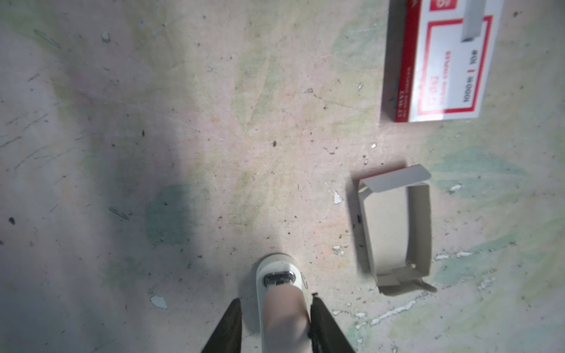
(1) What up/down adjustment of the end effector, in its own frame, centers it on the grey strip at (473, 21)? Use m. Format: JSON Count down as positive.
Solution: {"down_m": -0.108}
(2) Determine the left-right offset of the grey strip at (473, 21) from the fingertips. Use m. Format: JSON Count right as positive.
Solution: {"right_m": 0.077}
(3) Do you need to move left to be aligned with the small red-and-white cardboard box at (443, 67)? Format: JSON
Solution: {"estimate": false}
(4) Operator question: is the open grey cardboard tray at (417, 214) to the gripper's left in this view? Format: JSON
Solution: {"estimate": false}
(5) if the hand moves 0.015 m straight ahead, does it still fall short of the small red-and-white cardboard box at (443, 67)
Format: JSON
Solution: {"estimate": true}
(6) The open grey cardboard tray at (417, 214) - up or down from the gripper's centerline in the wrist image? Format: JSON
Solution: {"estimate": "up"}
